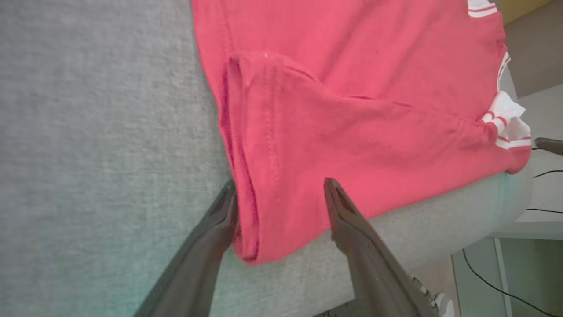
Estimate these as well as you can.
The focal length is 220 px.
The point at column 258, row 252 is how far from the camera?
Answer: 0.095 m
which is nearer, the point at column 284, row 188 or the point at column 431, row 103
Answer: the point at column 284, row 188
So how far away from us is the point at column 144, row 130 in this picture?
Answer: 0.088 m
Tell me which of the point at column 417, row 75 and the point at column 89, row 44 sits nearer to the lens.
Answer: the point at column 89, row 44
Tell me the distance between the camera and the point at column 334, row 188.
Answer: 0.097 m
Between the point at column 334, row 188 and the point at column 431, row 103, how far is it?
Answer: 0.161 m
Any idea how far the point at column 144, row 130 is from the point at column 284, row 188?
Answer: 0.066 m
